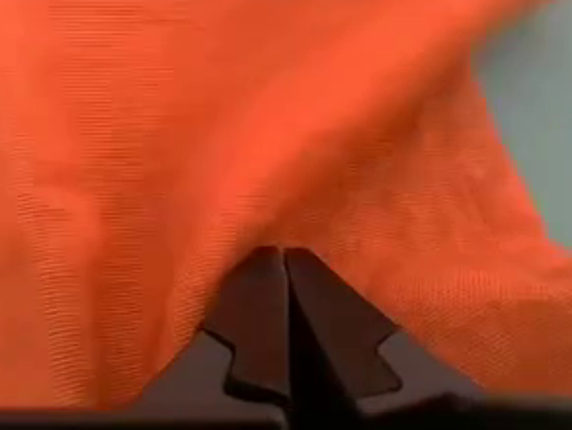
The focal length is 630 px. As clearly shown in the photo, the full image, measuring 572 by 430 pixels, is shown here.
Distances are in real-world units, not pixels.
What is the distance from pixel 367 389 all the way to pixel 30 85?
0.103m

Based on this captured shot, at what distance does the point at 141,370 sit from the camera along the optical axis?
0.397 ft

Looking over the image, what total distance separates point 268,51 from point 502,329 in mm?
74

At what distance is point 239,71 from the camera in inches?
5.49

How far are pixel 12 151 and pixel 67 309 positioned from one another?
3.6 cm

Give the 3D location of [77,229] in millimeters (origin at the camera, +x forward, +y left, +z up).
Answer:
(123, 42, -3)

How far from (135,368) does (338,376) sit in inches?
2.55

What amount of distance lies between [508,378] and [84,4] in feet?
0.382

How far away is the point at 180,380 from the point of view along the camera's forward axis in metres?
0.064

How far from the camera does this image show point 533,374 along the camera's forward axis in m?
0.123

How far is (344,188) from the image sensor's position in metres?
0.133

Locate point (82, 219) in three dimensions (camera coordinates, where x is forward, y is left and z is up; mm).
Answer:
(124, 41, -1)

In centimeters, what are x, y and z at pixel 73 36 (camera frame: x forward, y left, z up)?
(13.5, 4.8, 4.0)

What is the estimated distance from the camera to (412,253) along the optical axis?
131 millimetres

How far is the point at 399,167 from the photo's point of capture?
0.137m

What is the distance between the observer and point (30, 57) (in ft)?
0.437

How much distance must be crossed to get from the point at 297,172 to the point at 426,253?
0.100 ft

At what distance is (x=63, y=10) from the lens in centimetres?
13.7
